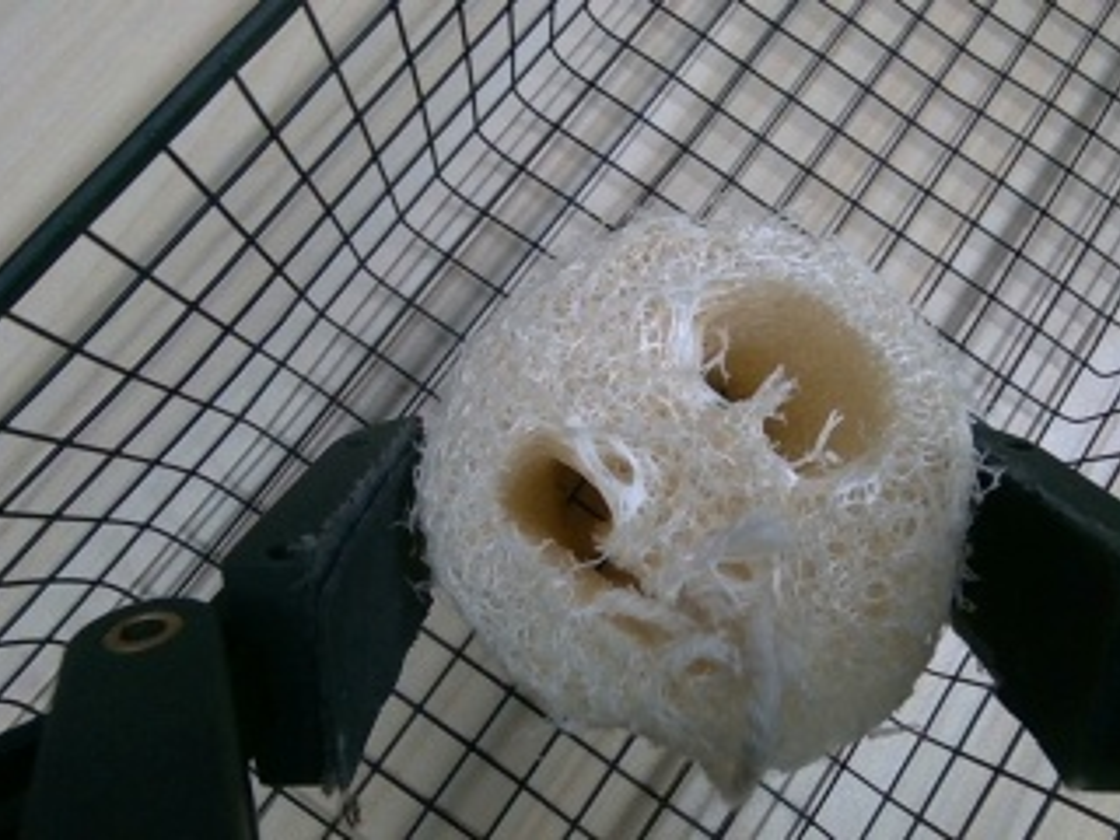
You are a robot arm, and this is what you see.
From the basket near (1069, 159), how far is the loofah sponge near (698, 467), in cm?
The direct distance between the basket near (1069, 159) and the loofah sponge near (698, 467) works out to 17.0 centimeters.
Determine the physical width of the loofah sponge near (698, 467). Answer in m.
For the loofah sponge near (698, 467), the width is 0.051 meters.
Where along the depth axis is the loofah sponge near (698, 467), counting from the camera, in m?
In camera coordinates, the loofah sponge near (698, 467) has a depth of 0.069 meters.
